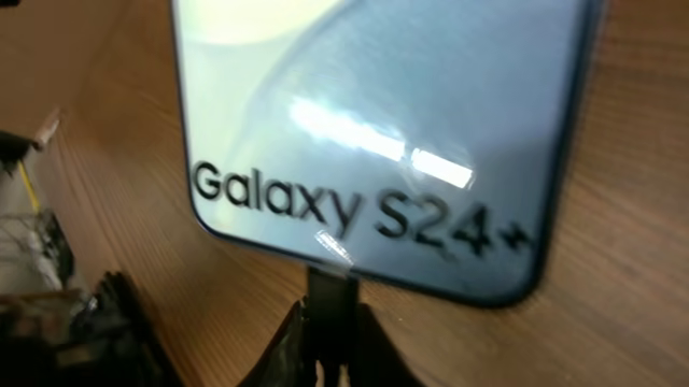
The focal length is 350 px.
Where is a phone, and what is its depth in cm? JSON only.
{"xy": [379, 112], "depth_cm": 5.7}
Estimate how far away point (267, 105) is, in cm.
6.5
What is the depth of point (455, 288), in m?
0.06
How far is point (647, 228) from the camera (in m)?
0.22
